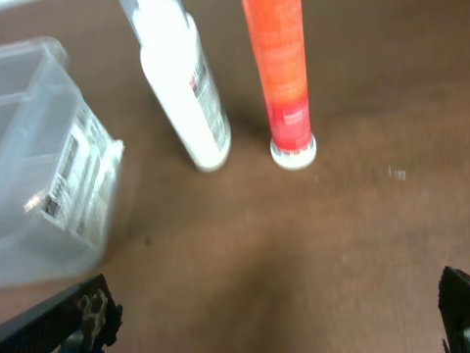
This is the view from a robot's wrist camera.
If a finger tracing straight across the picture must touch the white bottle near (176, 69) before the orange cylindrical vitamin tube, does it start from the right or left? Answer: left
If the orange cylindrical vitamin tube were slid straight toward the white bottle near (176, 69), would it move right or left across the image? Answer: left
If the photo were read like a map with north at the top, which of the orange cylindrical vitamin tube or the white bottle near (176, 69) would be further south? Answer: the white bottle
